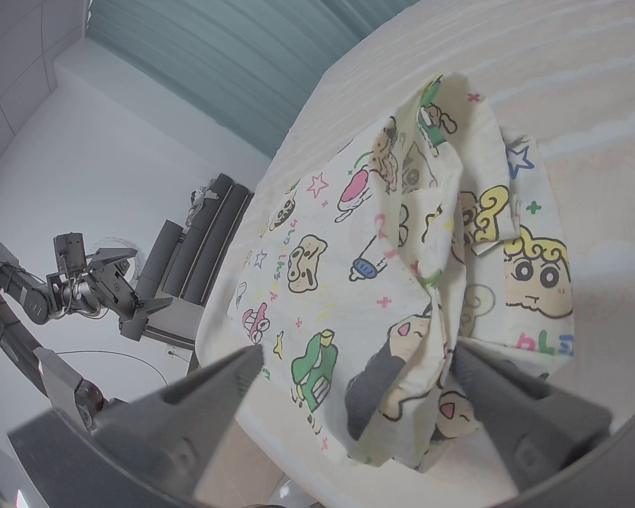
The picture puts the point at [267, 380] at a depth of 19 centimeters.
The picture puts the point at [170, 157] at a depth of 184 centimeters.
The picture puts the point at [436, 49] at a depth of 22 centimeters.
The picture puts the point at [201, 241] at a depth of 179 centimeters.
The picture puts the point at [425, 296] at a depth of 9 centimeters.
